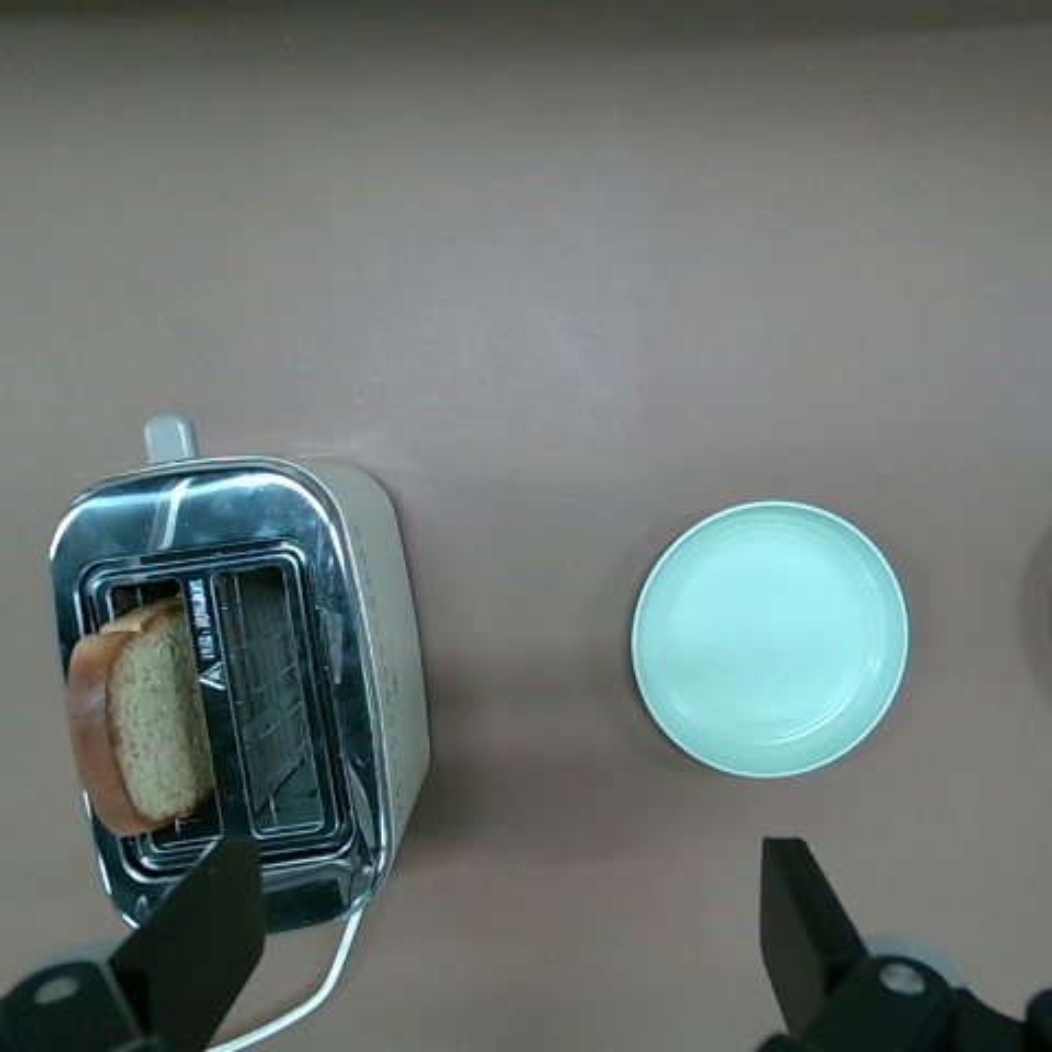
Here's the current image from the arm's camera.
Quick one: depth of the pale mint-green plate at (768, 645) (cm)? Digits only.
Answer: 61.8
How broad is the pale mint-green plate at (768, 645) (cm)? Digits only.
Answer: 19.8
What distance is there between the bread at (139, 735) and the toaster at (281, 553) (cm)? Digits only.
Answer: 10.7
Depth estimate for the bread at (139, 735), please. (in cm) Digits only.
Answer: 39.9
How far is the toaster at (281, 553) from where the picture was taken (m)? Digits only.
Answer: 0.423
